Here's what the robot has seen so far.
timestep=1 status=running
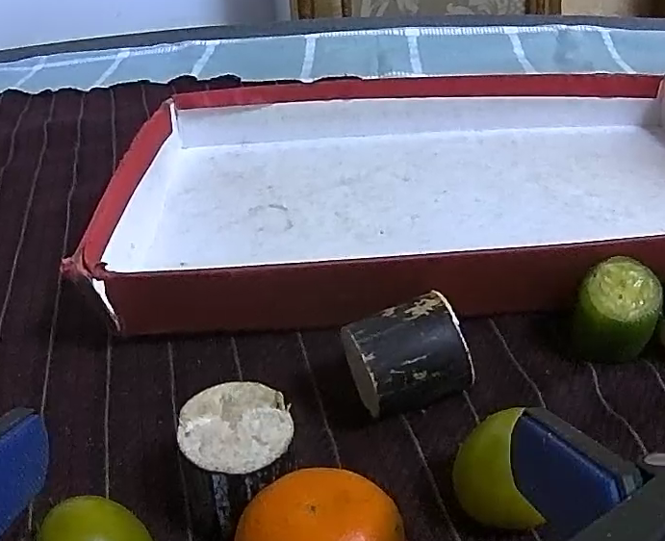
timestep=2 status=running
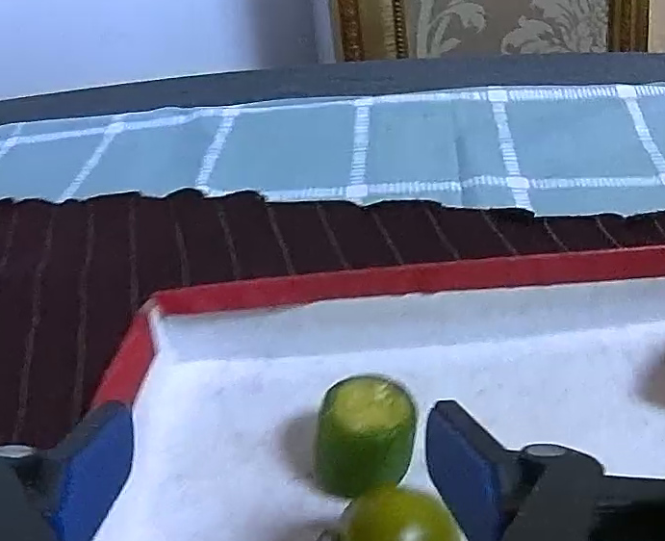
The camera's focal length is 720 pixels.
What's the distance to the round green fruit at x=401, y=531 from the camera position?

180 millimeters

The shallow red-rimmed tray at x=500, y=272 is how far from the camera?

266 millimeters

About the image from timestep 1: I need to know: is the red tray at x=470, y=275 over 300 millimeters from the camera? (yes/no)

No

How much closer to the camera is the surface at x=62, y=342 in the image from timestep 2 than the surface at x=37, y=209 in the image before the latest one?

77 millimeters

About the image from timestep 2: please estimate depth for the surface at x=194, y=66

836 millimeters

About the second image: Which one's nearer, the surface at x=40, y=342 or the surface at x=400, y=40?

The surface at x=40, y=342

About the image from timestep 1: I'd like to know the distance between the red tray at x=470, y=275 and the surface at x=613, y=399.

69 millimeters

